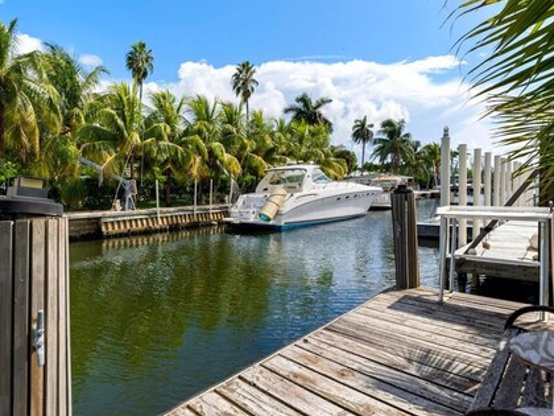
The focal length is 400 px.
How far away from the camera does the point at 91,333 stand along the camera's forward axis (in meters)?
5.85

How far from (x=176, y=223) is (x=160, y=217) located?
0.78m

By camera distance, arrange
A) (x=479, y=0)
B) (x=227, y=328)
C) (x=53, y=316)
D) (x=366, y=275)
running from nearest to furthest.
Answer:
1. (x=479, y=0)
2. (x=53, y=316)
3. (x=227, y=328)
4. (x=366, y=275)

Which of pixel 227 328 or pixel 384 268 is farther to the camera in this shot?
pixel 384 268

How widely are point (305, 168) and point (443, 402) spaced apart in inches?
620

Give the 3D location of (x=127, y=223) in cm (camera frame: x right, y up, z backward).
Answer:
(-577, -59, -1520)

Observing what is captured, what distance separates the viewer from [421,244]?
12994 millimetres

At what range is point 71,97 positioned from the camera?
20.1m

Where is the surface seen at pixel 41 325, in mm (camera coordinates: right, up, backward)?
(-910, -451, -1533)

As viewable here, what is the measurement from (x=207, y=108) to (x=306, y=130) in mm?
11423

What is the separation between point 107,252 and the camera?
39.3 ft

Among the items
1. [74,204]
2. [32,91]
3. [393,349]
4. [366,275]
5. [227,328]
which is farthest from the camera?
[74,204]

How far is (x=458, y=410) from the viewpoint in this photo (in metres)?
2.52

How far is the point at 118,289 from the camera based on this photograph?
8.07m

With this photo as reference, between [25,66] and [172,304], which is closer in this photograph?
[172,304]

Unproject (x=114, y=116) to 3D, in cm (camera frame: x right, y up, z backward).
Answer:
(-704, 394, -1680)

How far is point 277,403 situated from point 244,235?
13354 millimetres

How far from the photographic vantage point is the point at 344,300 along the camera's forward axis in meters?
7.54

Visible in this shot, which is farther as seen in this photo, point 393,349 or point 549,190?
point 393,349

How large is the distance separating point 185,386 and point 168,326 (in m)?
1.83

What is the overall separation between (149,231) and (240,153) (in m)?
8.80

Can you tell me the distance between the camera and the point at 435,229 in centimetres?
1245

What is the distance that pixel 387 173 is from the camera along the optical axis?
5021cm
